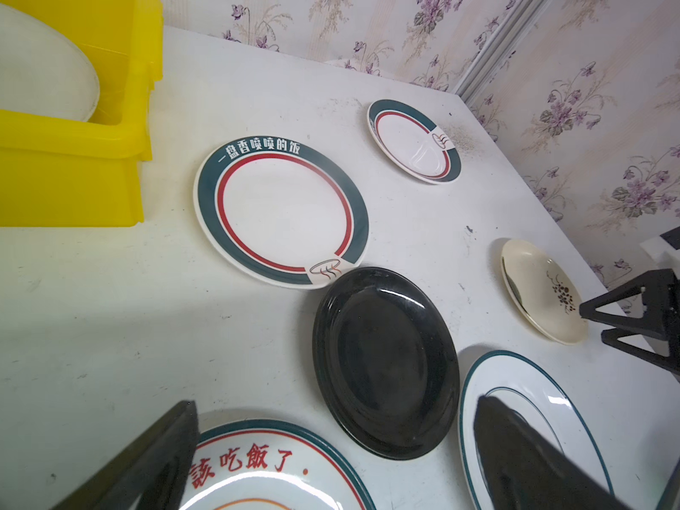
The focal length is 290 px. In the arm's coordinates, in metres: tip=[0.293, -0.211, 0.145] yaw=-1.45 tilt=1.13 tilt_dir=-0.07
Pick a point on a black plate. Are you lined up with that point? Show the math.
Black plate: at (385, 358)
Spot straight below the gripper: (266, 446)
Error right in the picture ~ 0.102 m
Error up in the picture ~ 0.067 m
Picture right, in the arm's axes = (cos(yaw), sin(yaw)) = (cos(-1.45), sin(-1.45)) = (0.121, -0.993)
Picture up, in the arm's axes = (-sin(yaw), cos(yaw)) = (0.993, 0.121)
Move = error right * picture right + error up * picture up = 0.102 * (0.121, -0.993) + 0.067 * (0.993, 0.121) = (0.079, -0.093) m
Goal = tip + move = (0.293, -0.211) + (0.079, -0.093) = (0.372, -0.304) m
Distance to move = sqrt(0.079**2 + (-0.093)**2) = 0.122 m
Lined up (within 0.02 m)? 0.122 >= 0.02, so no
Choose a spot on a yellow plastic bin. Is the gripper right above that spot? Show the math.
Yellow plastic bin: at (25, 171)
Spot straight below the gripper: (266, 446)
Error right in the picture ~ -0.166 m
Error up in the picture ~ 0.121 m
Picture right, in the arm's axes = (cos(yaw), sin(yaw)) = (cos(-1.45), sin(-1.45)) = (0.121, -0.993)
Picture up, in the arm's axes = (-sin(yaw), cos(yaw)) = (0.993, 0.121)
Move = error right * picture right + error up * picture up = -0.166 * (0.121, -0.993) + 0.121 * (0.993, 0.121) = (0.100, 0.179) m
Goal = tip + move = (0.293, -0.211) + (0.100, 0.179) = (0.393, -0.032) m
Distance to move = sqrt(0.100**2 + 0.179**2) = 0.205 m
Lined up (within 0.02 m)? 0.205 >= 0.02, so no
